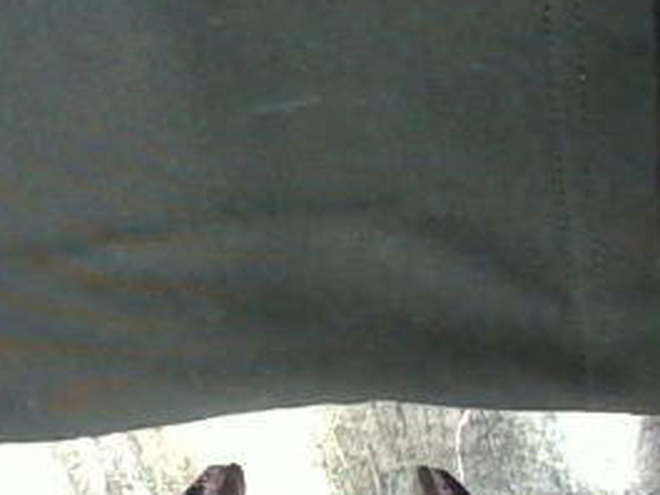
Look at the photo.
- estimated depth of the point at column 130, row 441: 240 millimeters
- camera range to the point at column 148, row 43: 209 millimeters
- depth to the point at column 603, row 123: 196 millimeters
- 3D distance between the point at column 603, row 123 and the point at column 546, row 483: 83 millimeters
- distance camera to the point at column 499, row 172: 203 millimeters
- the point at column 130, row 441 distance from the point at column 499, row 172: 112 millimeters
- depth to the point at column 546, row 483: 221 millimeters
